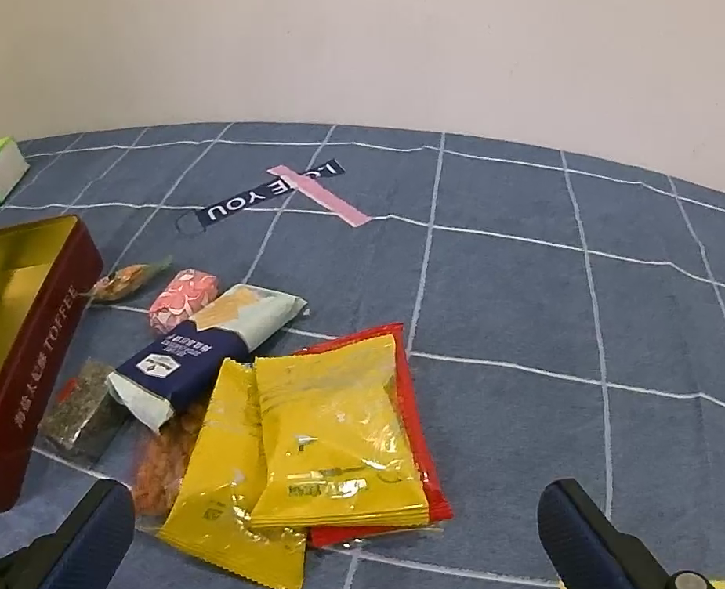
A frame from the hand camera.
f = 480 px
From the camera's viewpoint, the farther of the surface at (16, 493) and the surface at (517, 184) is the surface at (517, 184).
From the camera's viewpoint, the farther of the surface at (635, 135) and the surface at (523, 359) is the surface at (635, 135).
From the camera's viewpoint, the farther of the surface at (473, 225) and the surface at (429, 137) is the surface at (429, 137).
